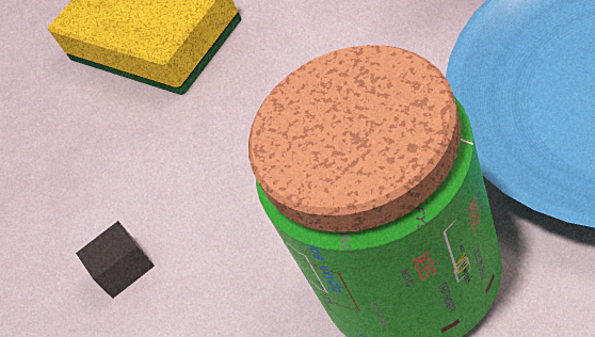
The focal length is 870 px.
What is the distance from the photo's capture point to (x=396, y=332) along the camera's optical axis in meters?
0.364

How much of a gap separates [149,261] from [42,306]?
6.5cm

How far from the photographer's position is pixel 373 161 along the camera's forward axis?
1.007ft

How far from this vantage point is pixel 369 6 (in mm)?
529

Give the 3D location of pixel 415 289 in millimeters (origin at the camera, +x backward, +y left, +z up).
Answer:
(-337, -46, -47)

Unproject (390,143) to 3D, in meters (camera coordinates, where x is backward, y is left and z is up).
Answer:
(-0.309, -0.033, 0.009)

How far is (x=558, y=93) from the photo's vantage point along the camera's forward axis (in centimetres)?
44.3

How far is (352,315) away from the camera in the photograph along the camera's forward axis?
36.1 cm

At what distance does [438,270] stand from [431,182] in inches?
1.83

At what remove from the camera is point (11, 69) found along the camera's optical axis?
0.599 meters

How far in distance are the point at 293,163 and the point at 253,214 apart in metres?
0.149

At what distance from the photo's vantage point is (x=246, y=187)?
475 millimetres

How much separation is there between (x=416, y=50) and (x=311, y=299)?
16.2cm

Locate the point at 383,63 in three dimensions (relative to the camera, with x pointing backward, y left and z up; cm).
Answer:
(-33.3, -3.3, 4.0)

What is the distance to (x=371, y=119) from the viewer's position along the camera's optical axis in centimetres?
31.8

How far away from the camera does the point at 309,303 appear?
420 mm
